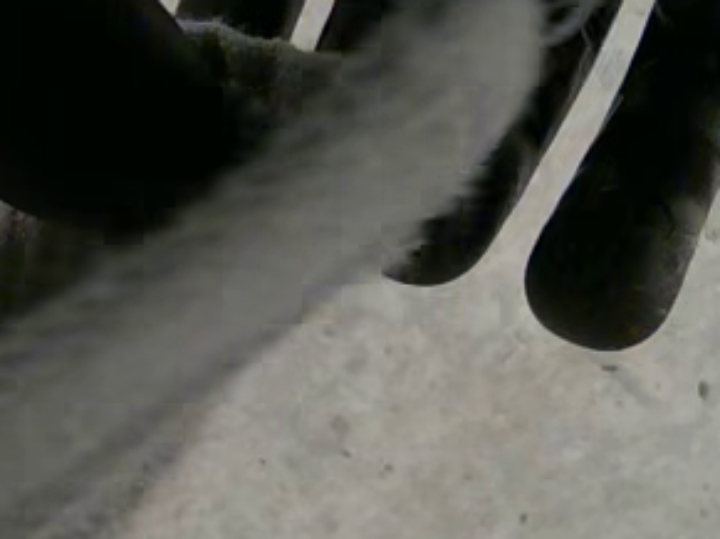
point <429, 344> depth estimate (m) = 0.712
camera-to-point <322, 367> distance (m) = 0.715
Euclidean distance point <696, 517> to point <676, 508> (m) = 0.014
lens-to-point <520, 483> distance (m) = 0.686
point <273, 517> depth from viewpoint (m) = 0.696
